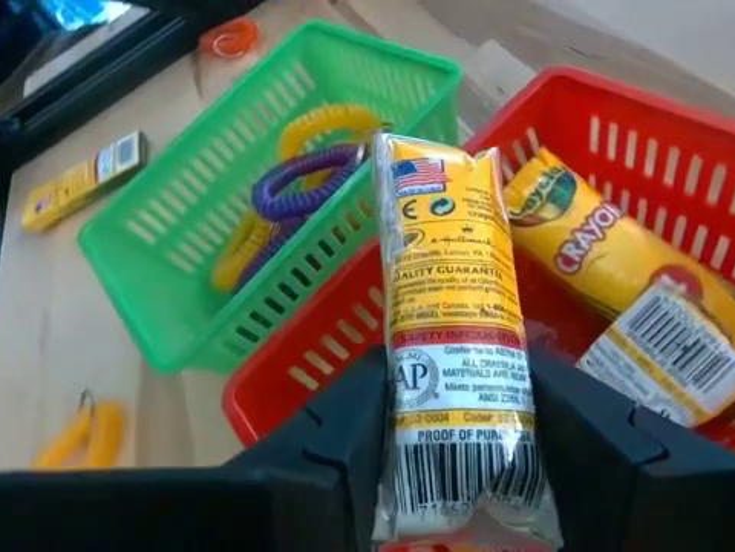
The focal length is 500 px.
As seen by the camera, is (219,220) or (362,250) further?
(219,220)

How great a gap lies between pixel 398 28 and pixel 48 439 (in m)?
0.305

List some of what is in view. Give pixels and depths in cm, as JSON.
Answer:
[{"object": "red basket", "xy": [711, 200], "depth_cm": 13.7}, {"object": "yellow crayon packet", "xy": [449, 321], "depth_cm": 9.0}, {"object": "green basket", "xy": [190, 262], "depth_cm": 26.5}]

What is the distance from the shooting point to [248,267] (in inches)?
8.63

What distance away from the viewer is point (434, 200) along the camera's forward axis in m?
0.109

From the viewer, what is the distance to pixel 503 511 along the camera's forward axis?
2.97 inches

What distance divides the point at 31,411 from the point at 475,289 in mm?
279

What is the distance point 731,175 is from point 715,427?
0.068 meters

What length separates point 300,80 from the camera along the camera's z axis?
0.850 ft

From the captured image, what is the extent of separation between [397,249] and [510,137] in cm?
8.1

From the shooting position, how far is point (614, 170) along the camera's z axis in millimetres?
161

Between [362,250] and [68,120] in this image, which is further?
[68,120]

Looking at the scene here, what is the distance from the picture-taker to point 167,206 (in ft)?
0.823

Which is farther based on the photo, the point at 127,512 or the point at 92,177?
the point at 92,177

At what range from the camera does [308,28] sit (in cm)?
24.6

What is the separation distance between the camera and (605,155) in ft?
0.529

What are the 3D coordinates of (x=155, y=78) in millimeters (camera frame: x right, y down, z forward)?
(-178, -167, 436)

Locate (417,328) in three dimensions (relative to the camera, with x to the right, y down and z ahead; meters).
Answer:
(0.009, 0.010, 0.091)
